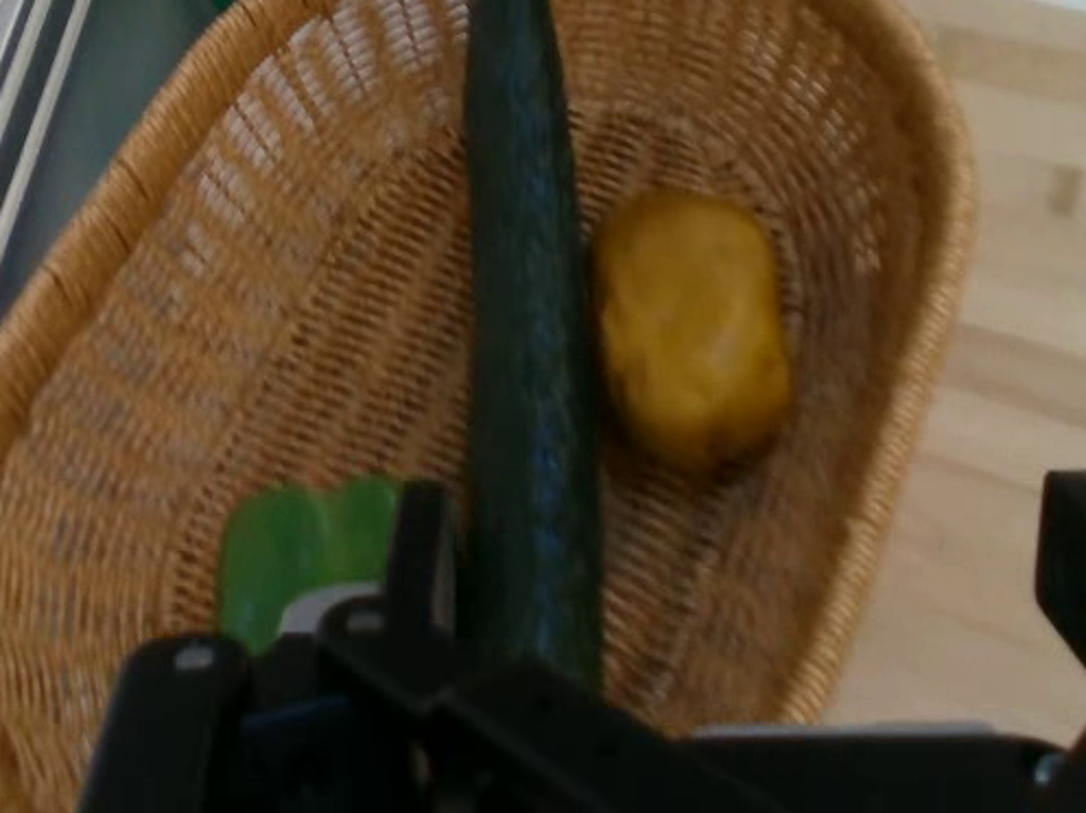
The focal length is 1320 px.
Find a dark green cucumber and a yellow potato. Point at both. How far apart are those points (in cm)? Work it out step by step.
Dark green cucumber: pixel (532, 429), depth ≈ 37.8 cm
Yellow potato: pixel (693, 348), depth ≈ 38.0 cm
Gap across the image ≈ 5.2 cm
Depth gap = 38.0 - 37.8 = 0.2 cm
Straight-line distance = √(gap across the image² + depth gap²) = √(5.2² + 0.2²) = 5.2 cm
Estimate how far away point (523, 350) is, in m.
0.39
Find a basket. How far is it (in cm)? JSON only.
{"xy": [241, 326], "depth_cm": 46.9}
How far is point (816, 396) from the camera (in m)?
0.41
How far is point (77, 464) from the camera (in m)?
0.43
